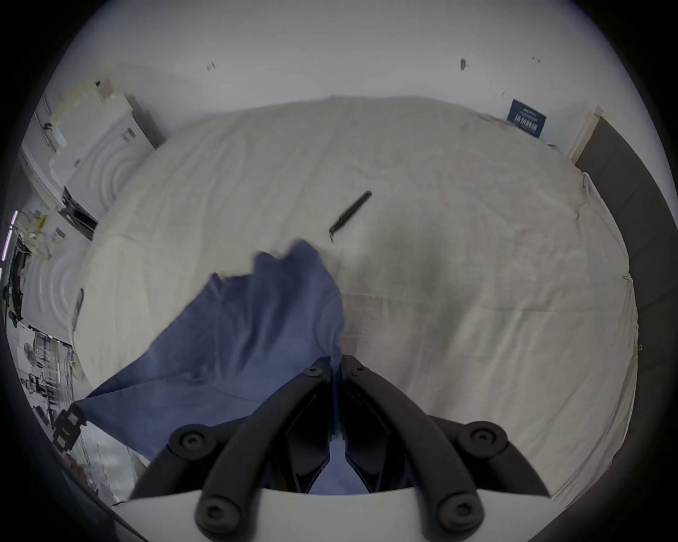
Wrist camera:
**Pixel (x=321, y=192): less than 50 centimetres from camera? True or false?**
true

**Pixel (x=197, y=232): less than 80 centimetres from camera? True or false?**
true

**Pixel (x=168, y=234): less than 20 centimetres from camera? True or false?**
false

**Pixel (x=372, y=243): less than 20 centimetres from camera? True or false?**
false

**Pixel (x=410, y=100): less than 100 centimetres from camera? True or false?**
true

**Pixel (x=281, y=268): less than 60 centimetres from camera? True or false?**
true

